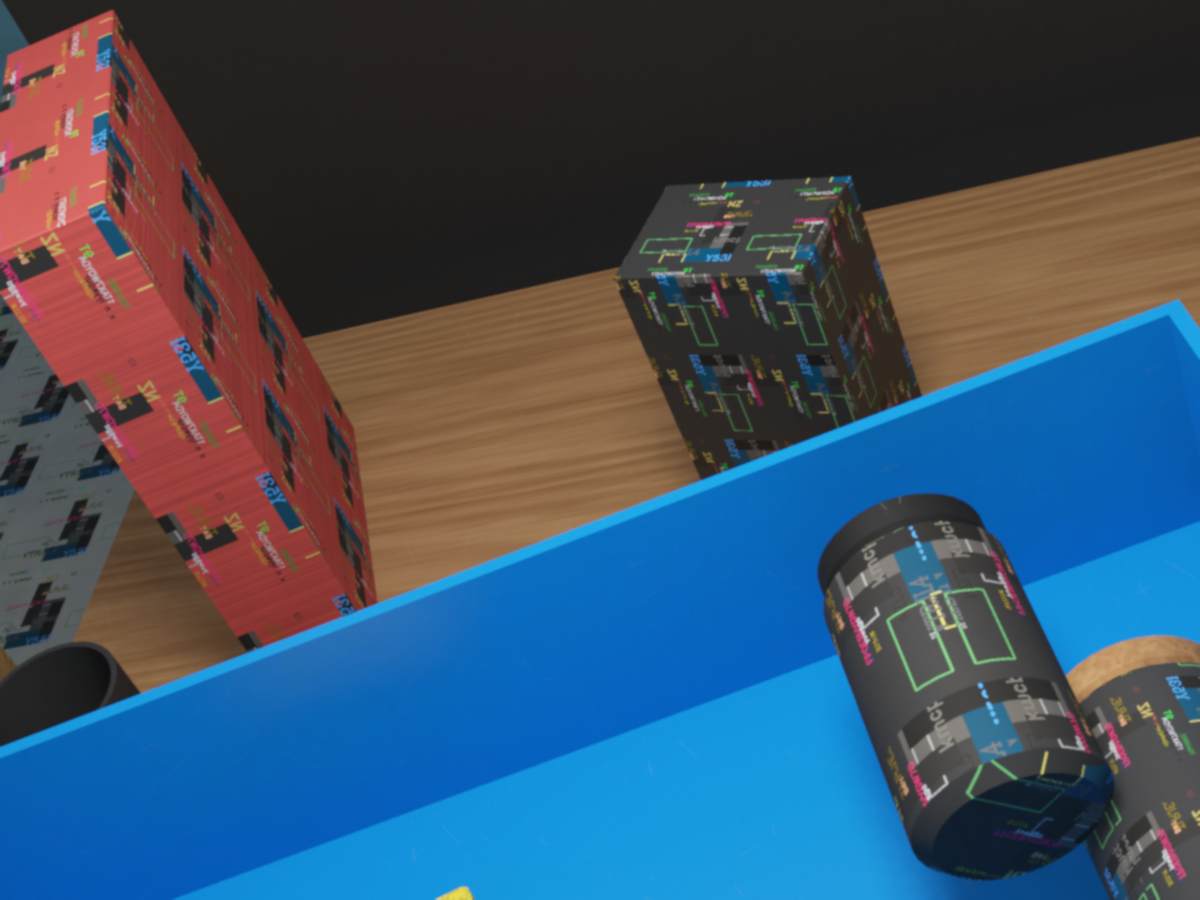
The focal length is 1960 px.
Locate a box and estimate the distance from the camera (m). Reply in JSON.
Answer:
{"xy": [764, 316], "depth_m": 0.853}

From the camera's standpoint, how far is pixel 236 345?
941mm

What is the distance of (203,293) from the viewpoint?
918 millimetres

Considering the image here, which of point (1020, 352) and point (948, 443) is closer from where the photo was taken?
point (948, 443)

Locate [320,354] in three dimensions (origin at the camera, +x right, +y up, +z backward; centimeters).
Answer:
(-17.3, 5.9, -121.5)

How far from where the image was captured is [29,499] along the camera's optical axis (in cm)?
264.2

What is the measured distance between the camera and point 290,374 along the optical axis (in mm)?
1033

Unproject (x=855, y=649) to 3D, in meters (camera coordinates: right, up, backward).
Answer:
(0.093, -0.073, -0.717)

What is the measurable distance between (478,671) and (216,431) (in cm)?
16.4

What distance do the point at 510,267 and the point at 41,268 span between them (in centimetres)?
46.8

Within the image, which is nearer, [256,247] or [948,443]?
[948,443]

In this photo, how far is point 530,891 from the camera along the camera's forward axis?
2.752ft

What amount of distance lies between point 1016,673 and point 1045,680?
11mm

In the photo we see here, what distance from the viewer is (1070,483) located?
83.6cm

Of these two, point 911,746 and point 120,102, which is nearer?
point 911,746

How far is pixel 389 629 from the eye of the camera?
829 millimetres

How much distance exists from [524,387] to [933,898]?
1.453ft

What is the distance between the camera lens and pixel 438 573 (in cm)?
102.0
